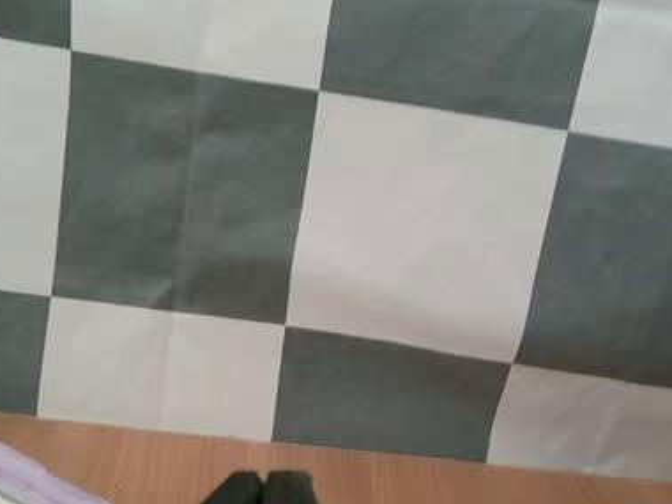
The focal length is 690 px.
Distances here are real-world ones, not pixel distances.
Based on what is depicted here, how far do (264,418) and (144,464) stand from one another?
8.6 cm

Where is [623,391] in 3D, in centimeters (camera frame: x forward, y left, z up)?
(46.2, -19.8, -9.7)

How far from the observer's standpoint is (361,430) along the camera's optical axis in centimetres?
46.9

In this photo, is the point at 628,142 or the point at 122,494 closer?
the point at 122,494

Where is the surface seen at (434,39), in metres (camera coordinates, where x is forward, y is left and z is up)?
(0.423, -0.059, 0.127)

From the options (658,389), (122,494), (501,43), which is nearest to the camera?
(122,494)

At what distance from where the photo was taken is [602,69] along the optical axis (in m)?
0.422

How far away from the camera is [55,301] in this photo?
0.446 metres

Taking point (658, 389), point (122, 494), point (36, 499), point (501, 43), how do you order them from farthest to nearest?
point (658, 389), point (501, 43), point (122, 494), point (36, 499)

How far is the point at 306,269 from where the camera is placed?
0.450m

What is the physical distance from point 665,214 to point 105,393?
38.1 cm

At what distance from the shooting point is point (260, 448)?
0.450 m

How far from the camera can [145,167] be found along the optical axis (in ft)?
1.456

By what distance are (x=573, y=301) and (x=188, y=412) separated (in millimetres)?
267

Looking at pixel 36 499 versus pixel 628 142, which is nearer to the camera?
pixel 36 499

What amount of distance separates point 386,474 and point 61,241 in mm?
262

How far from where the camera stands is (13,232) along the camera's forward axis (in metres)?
0.441

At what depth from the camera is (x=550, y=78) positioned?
424 millimetres

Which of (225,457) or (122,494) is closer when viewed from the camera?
(122,494)

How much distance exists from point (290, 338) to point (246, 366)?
0.036 m

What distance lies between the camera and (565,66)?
16.63 inches

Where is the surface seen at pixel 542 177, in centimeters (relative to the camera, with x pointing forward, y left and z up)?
(43.4, -13.0, 4.6)

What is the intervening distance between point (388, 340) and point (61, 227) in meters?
0.225
